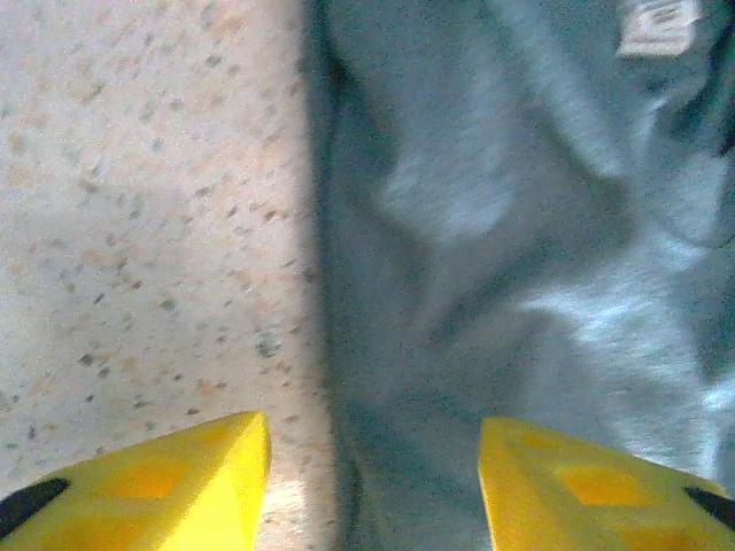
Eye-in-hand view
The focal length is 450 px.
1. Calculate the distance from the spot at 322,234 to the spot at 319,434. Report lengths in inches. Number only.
2.2
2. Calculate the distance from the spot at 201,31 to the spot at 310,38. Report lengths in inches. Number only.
1.1
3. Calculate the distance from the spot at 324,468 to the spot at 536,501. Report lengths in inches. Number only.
3.0
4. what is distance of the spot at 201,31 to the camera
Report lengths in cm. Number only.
10.2
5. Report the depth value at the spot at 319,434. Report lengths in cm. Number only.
12.4
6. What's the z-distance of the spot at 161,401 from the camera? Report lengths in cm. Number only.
10.4
